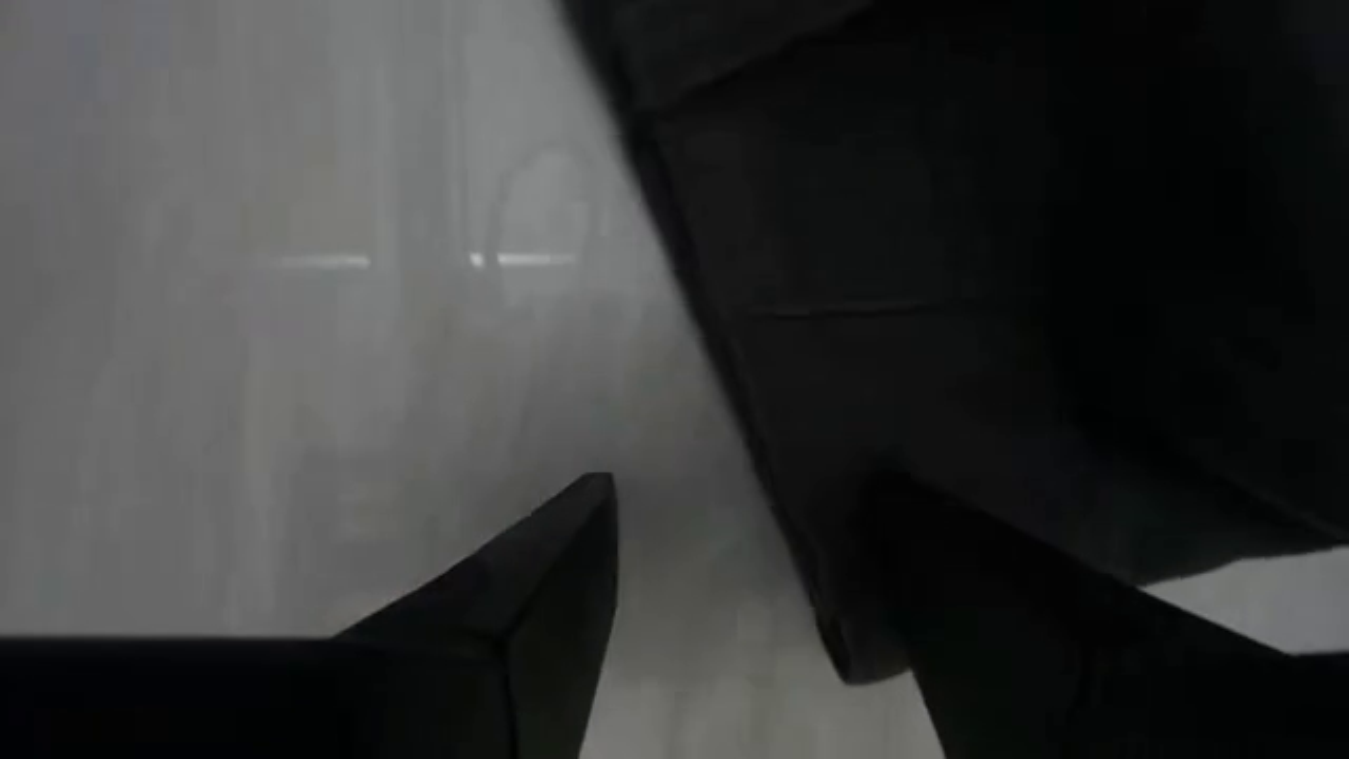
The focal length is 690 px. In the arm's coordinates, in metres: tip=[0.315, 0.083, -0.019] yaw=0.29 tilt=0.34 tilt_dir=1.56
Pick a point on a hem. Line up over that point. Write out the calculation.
Hem: at (844, 570)
Spot straight below the gripper: (745, 499)
Error right in the image ≈ 0.015 m
Error up in the image ≈ -0.010 m
Image right, in the arm's axes = (cos(yaw), sin(yaw)) = (cos(0.29), sin(0.29)) = (0.958, 0.286)
Image up, in the arm's axes = (-sin(yaw), cos(yaw)) = (-0.286, 0.958)
Move = error right × image right + error up × image up = 0.015 × (0.958, 0.286) + (-0.010) × (-0.286, 0.958) = (0.017, -0.005) m
New position = tip + move = (0.315, 0.083) + (0.017, -0.005) = (0.332, 0.078) m
Distance to move = √(0.017² + (-0.005)²) = 0.018 m
Lined up before the move (within 0.02 m)? 0.018 < 0.02, so yes
